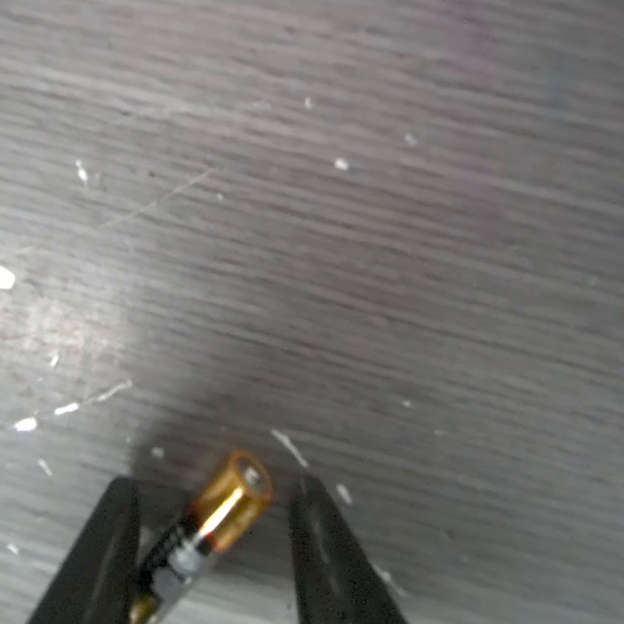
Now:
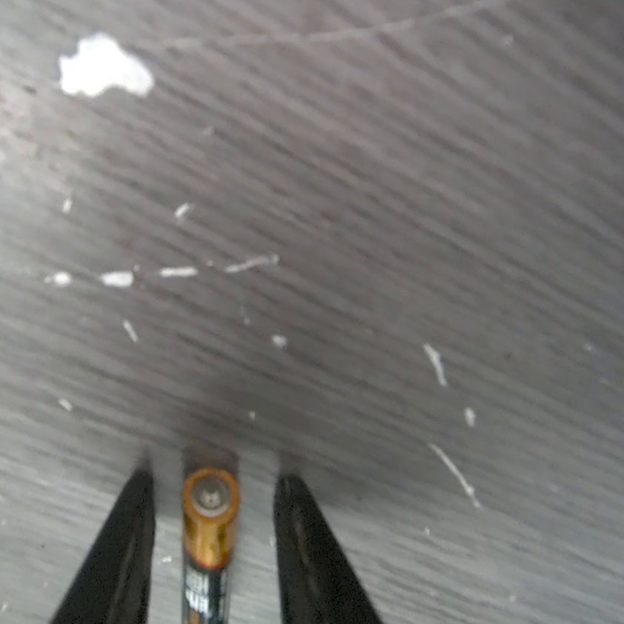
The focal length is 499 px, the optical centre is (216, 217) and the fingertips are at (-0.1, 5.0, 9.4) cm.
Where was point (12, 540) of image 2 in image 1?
out of view
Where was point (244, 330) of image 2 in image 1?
[127, 448]
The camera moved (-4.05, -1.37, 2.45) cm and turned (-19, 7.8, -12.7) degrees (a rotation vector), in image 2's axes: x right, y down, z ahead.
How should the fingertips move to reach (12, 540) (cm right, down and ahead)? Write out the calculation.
Same point in image 1: out of view, so can't triangulate
Estimated depth ≈ 10.5 cm
Right of the camera ≈ -4.3 cm
Down from the camera ≈ 6.4 cm
From the fingertips = (right, down, depth) − fingertips = (-4.3, 6.4, 10.5) − (-0.1, 5.0, 9.4) = (-4.2, 1.4, 1.1) cm
Would the fingertips close on that exact spot? maybe
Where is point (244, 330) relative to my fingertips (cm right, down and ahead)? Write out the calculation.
Same point in image 1: (127, 448)
Lens distortion: small
Without the rotation = (127, 448) rotated by (19, -7.8, 12.7) degrees = (36, 243)
Shift in x = 36 − 244 = -208 px
Pixels from centre = 36 − 216 = -180 px
Depth = (focal length × move right − pixels from centre × move ahead) ÷ shift = (499 × (-4.05) − (-180) × 2.45) ÷ (-208) = (-2020.95 − (-441)) ÷ (-208) = -1579.95 ÷ (-208) = 7.6 cm
Right of the camera = (x − centre x) × depth ÷ focal length = (244 − 216) × 7.6 ÷ 499 = 0.4 cm
Down from the camera = (y − centre y) × depth ÷ focal length = (330 − 217) × 7.6 ÷ 499 = 1.7 cm
From the fingertips = (right, down, depth) − fingertips = (0.4, 1.7, 7.6) − (-0.1, 5.0, 9.4) = (0.5, -3.3, -1.8) cm
Would the fingertips close on that exact spot? no
